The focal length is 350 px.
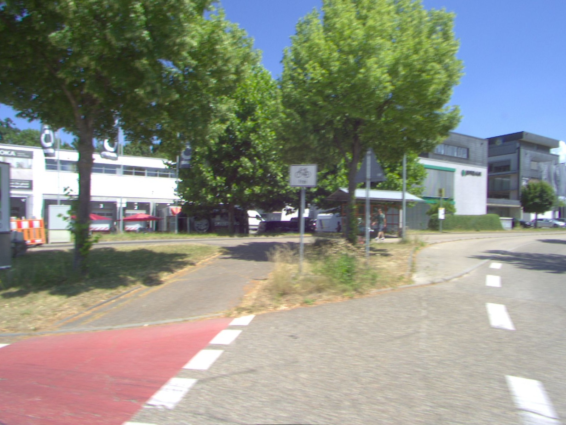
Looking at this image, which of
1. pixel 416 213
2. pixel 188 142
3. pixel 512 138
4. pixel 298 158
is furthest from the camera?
pixel 512 138

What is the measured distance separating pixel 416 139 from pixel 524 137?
84649 millimetres

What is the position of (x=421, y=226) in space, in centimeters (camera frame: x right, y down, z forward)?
(1339, 127, 3365)

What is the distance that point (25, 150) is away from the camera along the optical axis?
37.4 metres

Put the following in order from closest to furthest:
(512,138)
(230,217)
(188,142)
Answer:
1. (188,142)
2. (230,217)
3. (512,138)

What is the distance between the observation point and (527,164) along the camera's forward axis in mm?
78611

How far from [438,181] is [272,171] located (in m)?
23.6

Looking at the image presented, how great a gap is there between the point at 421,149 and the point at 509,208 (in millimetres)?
77526

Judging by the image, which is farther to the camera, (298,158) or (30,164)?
(30,164)

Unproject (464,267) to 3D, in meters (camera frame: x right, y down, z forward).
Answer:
(5.04, 1.48, 9.62)

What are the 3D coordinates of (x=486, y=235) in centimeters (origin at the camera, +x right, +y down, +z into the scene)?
(1612, 175, 2745)

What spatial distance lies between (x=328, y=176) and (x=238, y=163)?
227 inches

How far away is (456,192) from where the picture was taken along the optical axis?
3725cm

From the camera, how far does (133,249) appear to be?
13149 millimetres

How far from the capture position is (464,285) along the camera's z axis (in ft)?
24.1

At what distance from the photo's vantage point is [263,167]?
18547 mm

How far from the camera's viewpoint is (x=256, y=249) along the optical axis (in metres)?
13.8

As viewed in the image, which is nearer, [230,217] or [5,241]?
[5,241]

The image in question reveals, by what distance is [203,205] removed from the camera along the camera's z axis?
21.2 m

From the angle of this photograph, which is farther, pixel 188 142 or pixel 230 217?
pixel 230 217

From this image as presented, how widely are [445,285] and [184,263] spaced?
6.67 metres

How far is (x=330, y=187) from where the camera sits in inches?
819

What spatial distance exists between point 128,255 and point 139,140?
361 centimetres
